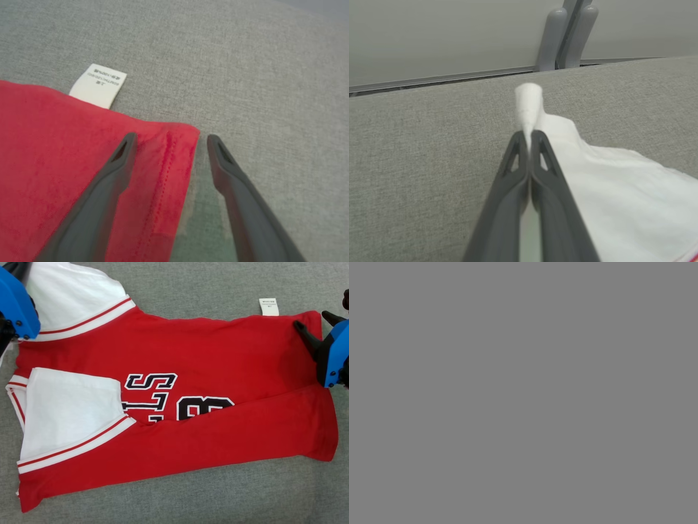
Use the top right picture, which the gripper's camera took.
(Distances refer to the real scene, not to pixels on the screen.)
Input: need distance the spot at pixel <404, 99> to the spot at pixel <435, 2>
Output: 25.1cm
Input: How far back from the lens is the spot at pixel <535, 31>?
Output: 48.5cm
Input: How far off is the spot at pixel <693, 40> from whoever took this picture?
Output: 61.1cm
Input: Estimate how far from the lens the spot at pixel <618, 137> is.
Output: 20.5cm
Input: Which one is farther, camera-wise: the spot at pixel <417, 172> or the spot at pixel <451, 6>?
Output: the spot at pixel <451, 6>
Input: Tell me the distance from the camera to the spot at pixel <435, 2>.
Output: 39.1cm
